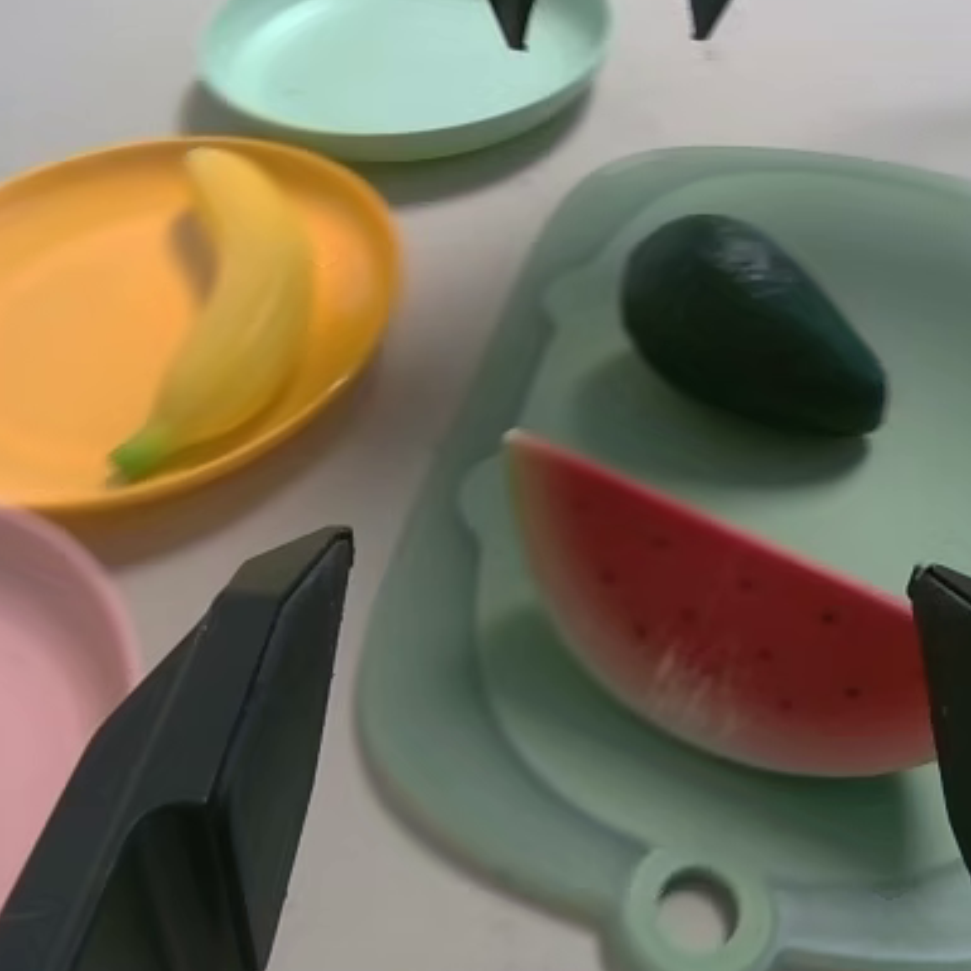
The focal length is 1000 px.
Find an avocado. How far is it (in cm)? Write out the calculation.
Location: (727, 316)
Endpoints: (646, 238), (844, 436)
Span in pixels = sqrt((844 - 646)**2 + (436 - 238)**2) = 280 px
Actual span ~ 8.8 cm
Depth = focal length * actual span / span in pixels = 1000 * 8.8 / 280 = 31.4 cm
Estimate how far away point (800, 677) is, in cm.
22.3
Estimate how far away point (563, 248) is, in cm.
39.7
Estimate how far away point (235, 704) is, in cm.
8.7
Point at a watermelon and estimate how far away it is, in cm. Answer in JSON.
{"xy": [737, 644], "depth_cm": 22.7}
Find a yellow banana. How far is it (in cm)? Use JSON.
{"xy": [238, 354], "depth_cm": 32.6}
